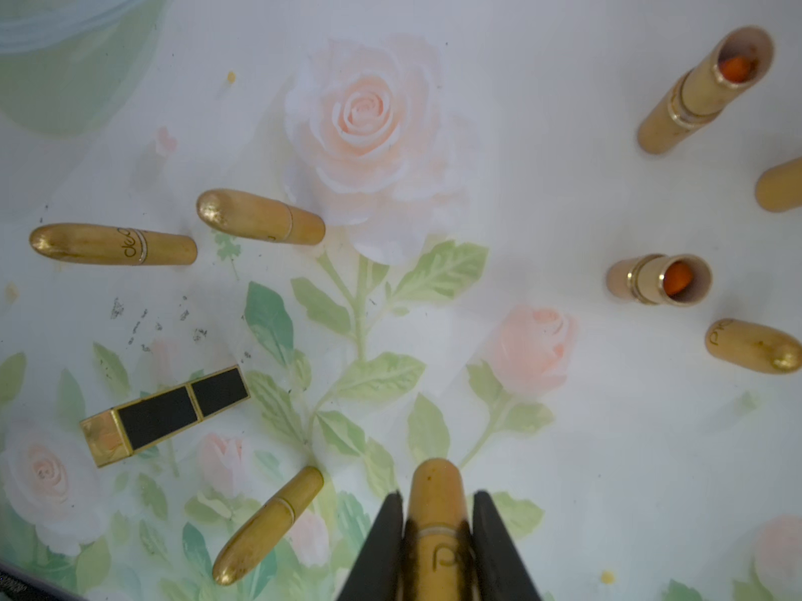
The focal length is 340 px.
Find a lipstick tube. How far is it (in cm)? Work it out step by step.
Location: (700, 94)
Endpoints: (688, 71), (721, 109)
Span in pixels = √((721 − 688)² + (109 − 71)²) = 50 px
True span ≈ 1.7 cm
Distance from the camera = focal length × true span / span in pixels = 340 × 1.7 / 50 = 11.6 cm
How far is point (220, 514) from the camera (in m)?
0.244
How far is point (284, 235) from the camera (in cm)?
16.8
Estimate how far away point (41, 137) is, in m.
0.237
